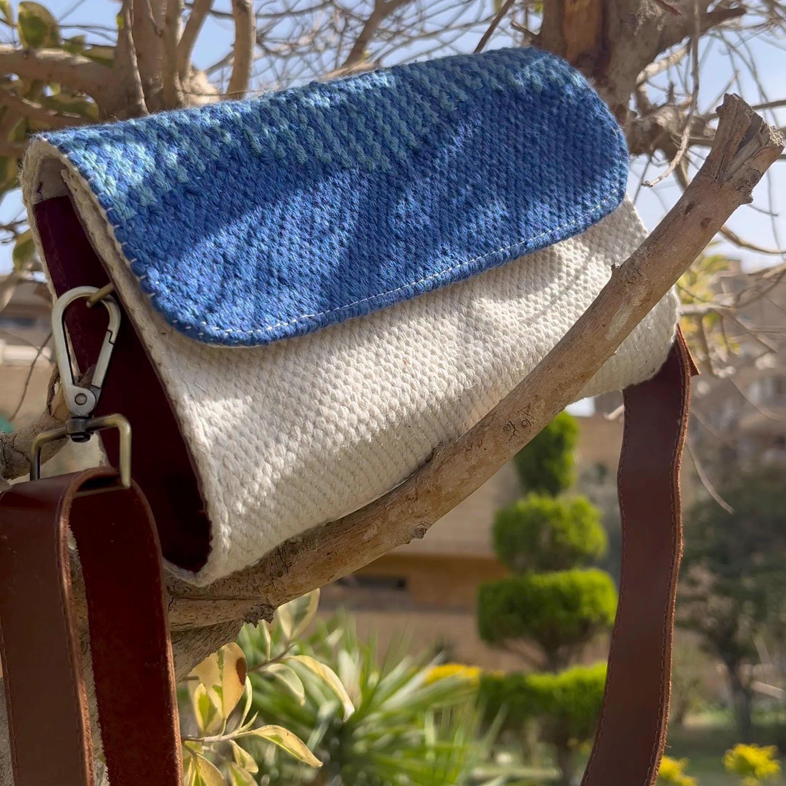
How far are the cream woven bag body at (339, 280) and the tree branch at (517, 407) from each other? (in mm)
78 millimetres
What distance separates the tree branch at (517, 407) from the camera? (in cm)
49.8 centimetres
